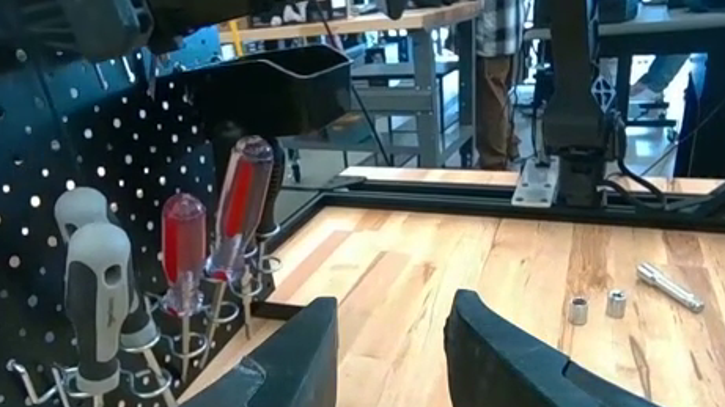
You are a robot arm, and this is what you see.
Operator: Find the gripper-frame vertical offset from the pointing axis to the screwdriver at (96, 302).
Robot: 2.0 inches down
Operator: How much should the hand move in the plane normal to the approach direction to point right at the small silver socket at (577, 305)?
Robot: 7.8 inches right / 6.5 inches down
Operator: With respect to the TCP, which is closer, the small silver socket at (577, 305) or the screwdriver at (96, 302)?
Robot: screwdriver
